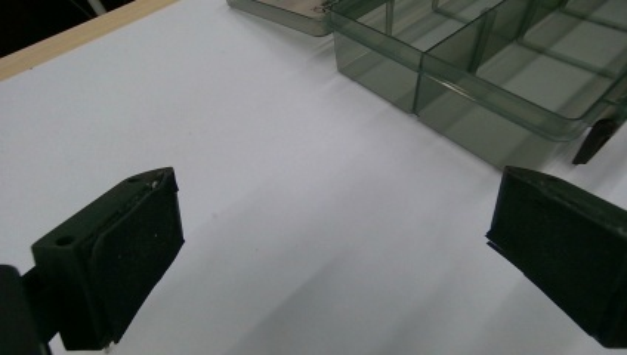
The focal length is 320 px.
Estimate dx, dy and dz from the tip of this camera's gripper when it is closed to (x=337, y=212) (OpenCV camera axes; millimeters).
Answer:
(1, 14, 35)

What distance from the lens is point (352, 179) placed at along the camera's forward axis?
157 millimetres

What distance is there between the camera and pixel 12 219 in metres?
0.167

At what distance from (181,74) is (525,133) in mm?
211

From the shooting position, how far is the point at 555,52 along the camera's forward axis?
0.627ft

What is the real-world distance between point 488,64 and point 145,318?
8.77 inches

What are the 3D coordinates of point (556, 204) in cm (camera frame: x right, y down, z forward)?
(5.4, 0.6, 7.0)

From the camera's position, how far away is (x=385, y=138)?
6.66 inches

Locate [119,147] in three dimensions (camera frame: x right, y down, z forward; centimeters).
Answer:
(-11.6, -1.8, 19.0)

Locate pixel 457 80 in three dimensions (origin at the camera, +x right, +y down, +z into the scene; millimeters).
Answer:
(61, -41, 134)

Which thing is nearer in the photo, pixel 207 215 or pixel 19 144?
pixel 207 215

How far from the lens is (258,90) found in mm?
205

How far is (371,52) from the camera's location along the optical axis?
16.7cm

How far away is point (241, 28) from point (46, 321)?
9.56 inches

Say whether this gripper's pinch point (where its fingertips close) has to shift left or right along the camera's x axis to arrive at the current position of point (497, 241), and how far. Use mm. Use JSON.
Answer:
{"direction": "right", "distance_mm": 41}

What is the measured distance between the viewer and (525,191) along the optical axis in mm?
78

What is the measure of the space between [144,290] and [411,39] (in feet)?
0.697

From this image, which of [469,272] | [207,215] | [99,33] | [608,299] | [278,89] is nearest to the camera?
[608,299]

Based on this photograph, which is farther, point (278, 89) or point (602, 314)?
point (278, 89)

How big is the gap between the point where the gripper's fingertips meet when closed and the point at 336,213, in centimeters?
3.8

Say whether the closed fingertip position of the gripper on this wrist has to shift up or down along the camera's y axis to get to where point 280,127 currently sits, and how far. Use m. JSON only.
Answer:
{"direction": "up", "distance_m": 0.030}

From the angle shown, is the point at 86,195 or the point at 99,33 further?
the point at 99,33

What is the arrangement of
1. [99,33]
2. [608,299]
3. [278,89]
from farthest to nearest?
1. [99,33]
2. [278,89]
3. [608,299]

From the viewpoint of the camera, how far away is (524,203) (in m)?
0.079

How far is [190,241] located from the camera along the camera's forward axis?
0.147m

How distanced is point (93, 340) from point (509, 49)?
240 mm

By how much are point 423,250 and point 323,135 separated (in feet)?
0.262
